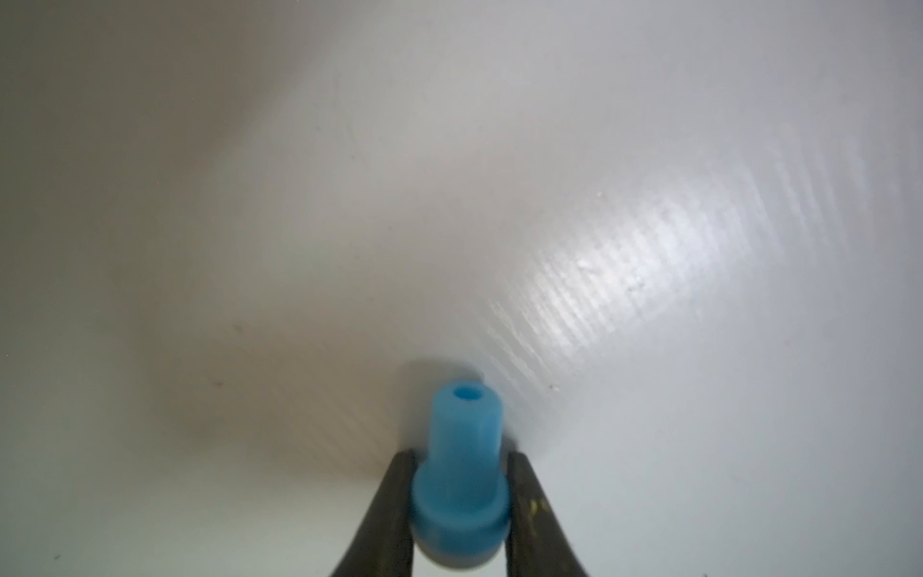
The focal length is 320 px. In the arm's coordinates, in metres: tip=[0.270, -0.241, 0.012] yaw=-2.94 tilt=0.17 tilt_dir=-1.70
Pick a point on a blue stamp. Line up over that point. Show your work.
Blue stamp: pixel (457, 494)
Spot straight below the gripper: (459, 469)
Error right in the picture ≈ -0.002 m
Error up in the picture ≈ 0.013 m (measured in the arm's xy plane; from this camera angle, the point appears below the landing spot)
Picture right, in the arm's axes = (cos(yaw), sin(yaw)) = (cos(-2.94), sin(-2.94)) = (-0.980, -0.200)
Picture up, in the arm's axes = (-sin(yaw), cos(yaw)) = (0.200, -0.980)
Move = error right × picture right + error up × picture up = -0.002 × (-0.980, -0.200) + 0.013 × (0.200, -0.980) = (0.005, -0.012) m
Target = tip + move = (0.270, -0.241) + (0.005, -0.012) = (0.275, -0.253) m
Distance to move = √(0.005² + (-0.012)²) = 0.013 m
Lined up to begin with (within 0.02 m)? 0.013 < 0.02, so yes
